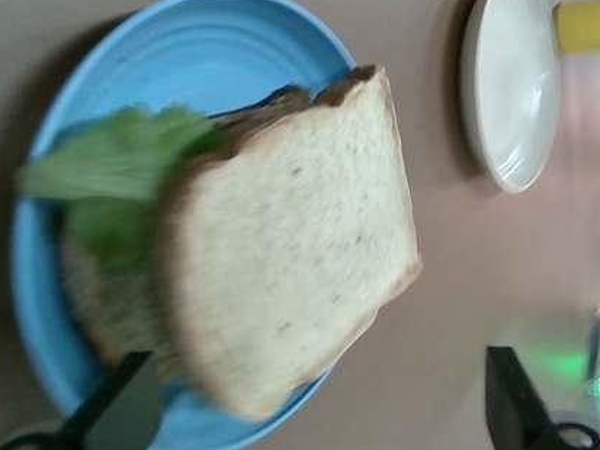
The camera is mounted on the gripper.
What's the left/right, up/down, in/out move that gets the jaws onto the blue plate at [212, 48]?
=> 5.4 cm to the left; 9.9 cm up; 9.0 cm forward
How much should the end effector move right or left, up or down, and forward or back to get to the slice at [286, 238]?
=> 1.7 cm to the left; 2.5 cm up; 4.9 cm forward
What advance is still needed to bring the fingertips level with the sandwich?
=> 3.1 cm
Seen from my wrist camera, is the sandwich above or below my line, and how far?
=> 2.7 cm up
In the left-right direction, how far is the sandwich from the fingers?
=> 3.2 cm to the left
